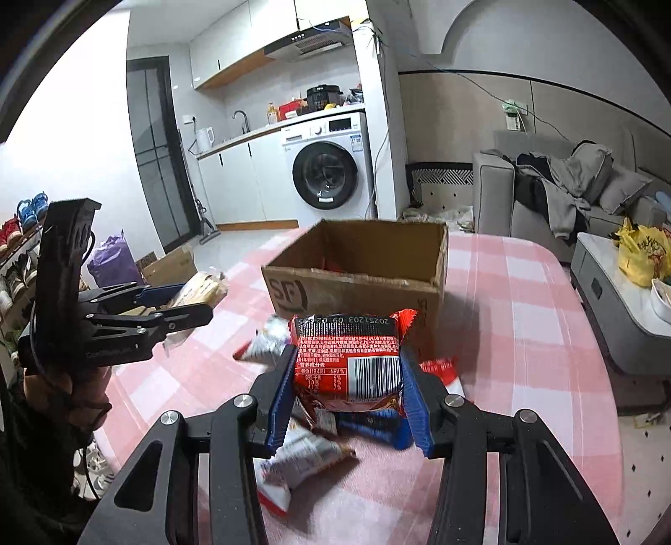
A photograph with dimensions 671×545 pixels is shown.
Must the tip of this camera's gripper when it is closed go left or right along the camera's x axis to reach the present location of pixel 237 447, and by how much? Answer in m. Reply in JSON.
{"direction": "left", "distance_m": 0.030}

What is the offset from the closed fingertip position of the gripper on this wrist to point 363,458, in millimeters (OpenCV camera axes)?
(14, 131, 87)

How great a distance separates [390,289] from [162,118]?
327.5cm

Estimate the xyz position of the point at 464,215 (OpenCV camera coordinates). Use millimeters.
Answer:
(1012, -643, 2012)

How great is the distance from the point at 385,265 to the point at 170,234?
293.9cm

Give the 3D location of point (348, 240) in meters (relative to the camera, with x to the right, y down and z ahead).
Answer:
(0.001, -0.087, 0.457)

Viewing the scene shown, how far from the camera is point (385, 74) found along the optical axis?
4.812 ft

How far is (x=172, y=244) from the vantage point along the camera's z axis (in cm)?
247.2

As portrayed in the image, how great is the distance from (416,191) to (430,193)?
0.13 meters

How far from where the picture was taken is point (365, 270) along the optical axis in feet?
1.56

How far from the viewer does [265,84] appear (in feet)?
6.77

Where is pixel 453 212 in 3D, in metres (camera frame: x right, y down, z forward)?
(0.954, -0.698, 2.125)

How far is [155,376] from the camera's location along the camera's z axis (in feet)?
1.09

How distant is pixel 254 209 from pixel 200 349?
8.067ft

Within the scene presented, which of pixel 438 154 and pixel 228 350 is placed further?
pixel 438 154

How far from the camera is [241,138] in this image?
2.09 m

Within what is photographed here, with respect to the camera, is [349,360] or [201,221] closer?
[349,360]

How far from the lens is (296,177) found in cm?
197.1

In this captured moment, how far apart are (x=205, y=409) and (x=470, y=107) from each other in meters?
2.50

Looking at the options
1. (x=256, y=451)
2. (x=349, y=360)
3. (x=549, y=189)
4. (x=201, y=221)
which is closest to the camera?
(x=256, y=451)

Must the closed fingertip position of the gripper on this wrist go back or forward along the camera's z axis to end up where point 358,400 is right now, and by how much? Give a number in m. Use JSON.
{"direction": "back", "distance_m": 0.028}

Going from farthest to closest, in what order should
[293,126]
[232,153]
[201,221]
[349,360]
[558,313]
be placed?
[201,221], [232,153], [293,126], [558,313], [349,360]

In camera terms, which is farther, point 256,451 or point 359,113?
point 359,113

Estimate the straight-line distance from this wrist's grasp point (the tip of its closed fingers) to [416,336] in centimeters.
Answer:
17.1

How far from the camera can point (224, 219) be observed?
9.165ft

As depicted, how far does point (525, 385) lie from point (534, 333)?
0.327 feet

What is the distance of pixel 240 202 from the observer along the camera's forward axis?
8.366 feet
